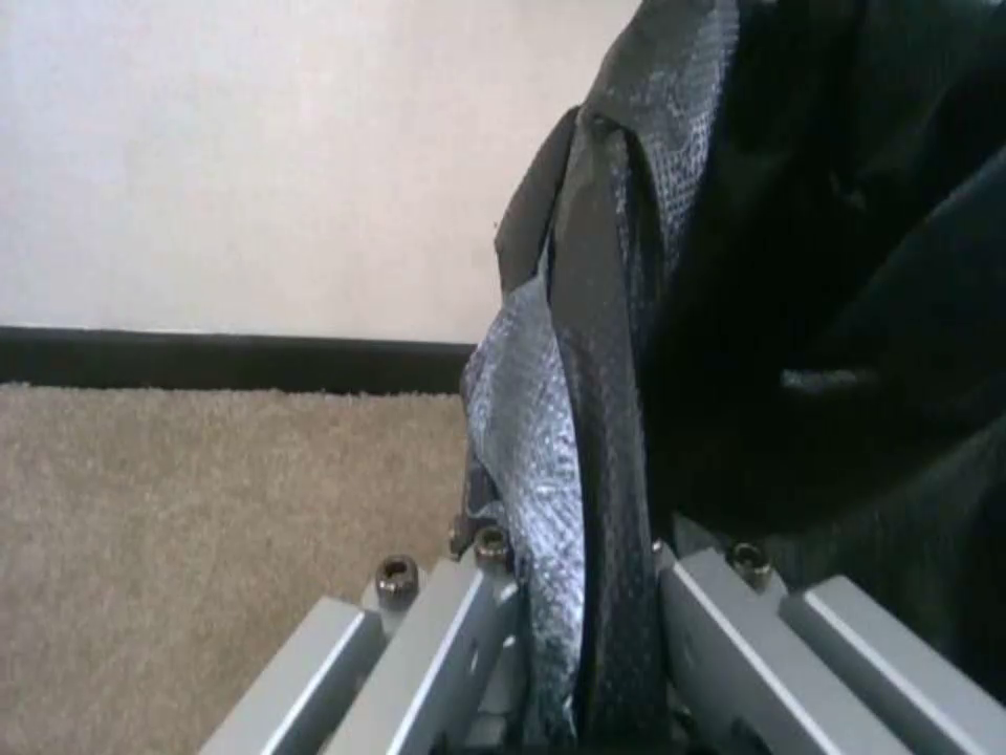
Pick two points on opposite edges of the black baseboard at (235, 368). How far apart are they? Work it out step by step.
True span ~ 5.0 cm
Edge pixels: (235, 389), (236, 336)
Span in the image = sqrt((236 - 235)**2 + (389 - 336)**2) = 53 px
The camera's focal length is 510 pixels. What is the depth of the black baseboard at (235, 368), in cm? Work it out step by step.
Depth = focal length * true span / span in the image = 510 * 5.0 / 53 = 48.1 cm
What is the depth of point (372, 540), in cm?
47.8
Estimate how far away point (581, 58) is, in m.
0.407
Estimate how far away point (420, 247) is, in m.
0.482
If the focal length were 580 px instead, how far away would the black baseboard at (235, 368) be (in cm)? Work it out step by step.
Depth = focal length * true span / span in the image = 580 * 5.0 / 53 = 54.7 cm
